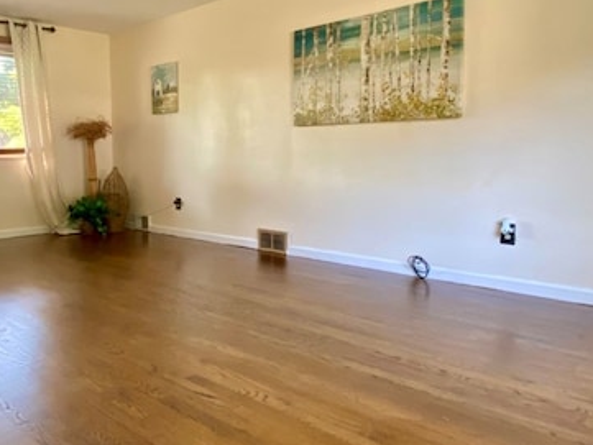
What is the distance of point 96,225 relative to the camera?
5.32 m

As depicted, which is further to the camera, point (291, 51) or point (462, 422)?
point (291, 51)

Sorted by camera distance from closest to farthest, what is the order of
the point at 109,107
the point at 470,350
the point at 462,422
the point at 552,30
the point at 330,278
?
the point at 462,422 < the point at 470,350 < the point at 552,30 < the point at 330,278 < the point at 109,107

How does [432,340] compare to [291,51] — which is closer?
[432,340]

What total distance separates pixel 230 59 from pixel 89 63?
215cm

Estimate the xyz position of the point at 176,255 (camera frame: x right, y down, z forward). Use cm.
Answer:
(-101, 27, 424)

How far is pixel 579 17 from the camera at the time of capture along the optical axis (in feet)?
9.12

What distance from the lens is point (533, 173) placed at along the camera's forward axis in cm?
303

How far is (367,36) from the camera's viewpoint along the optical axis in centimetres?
357

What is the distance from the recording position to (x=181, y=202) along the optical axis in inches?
204

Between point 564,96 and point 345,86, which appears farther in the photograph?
point 345,86

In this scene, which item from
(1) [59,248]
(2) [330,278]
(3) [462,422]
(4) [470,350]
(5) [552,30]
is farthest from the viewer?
(1) [59,248]

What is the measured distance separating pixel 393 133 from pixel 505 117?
73 cm

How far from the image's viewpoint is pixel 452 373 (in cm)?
203

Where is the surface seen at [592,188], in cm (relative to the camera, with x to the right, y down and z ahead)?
(156, -19, 285)

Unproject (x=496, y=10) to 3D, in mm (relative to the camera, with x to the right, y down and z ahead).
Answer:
(1170, -1253, 3033)

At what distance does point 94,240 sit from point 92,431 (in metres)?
3.76

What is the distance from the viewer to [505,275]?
3207mm

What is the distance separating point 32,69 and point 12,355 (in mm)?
3936

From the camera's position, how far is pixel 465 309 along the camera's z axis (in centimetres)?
283

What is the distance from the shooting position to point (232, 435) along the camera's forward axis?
1.54 m

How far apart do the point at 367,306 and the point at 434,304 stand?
37 centimetres

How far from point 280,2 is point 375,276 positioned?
7.60 ft
